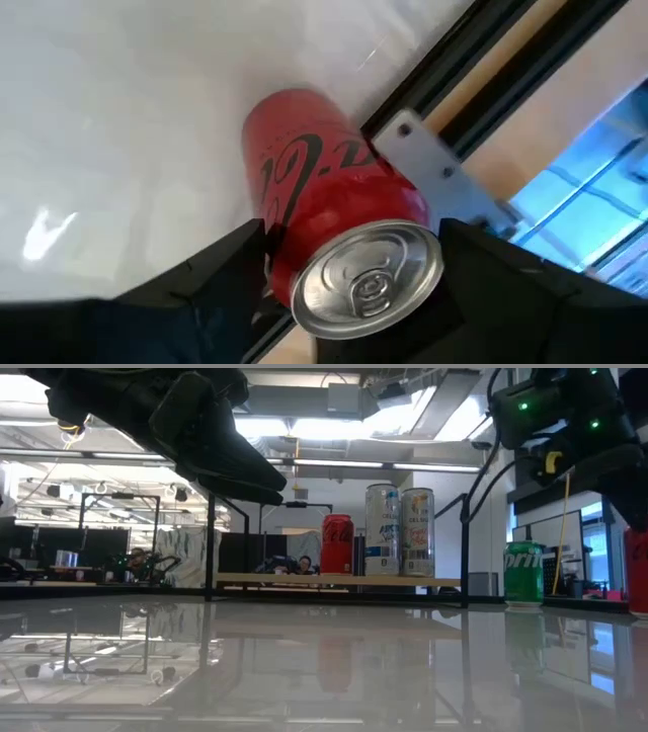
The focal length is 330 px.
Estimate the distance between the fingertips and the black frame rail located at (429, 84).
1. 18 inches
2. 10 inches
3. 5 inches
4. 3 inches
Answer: 3.
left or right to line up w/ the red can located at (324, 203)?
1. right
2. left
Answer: 2.
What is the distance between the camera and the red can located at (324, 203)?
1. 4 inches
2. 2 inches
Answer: 1.
